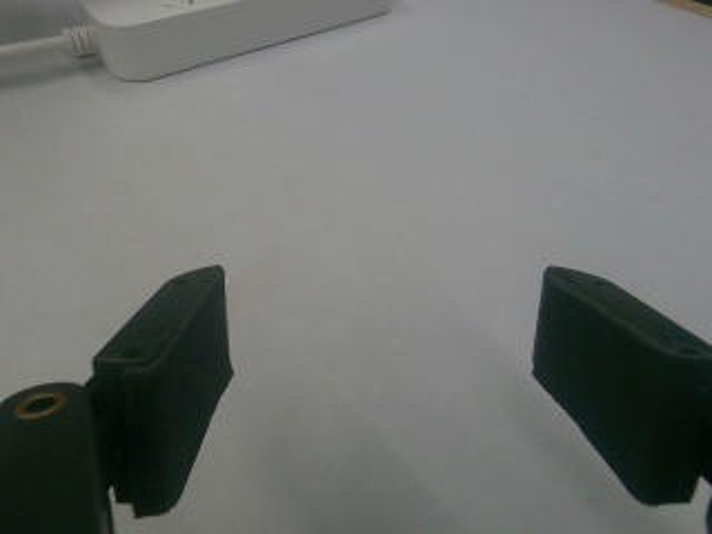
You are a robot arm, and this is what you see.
**If you stretched a string from the point at (661, 297) straight to the point at (72, 110), how long would it be (centimetres)? Format: JSON**
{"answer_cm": 28.0}

**Tell me the distance from the viewpoint to the point at (661, 297). [centimetres] Format: JSON**
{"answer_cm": 17.9}

**If you stretched a string from the point at (635, 495) straight to the point at (397, 403), how long would it be (centimetres)? Format: JSON**
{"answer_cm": 7.2}

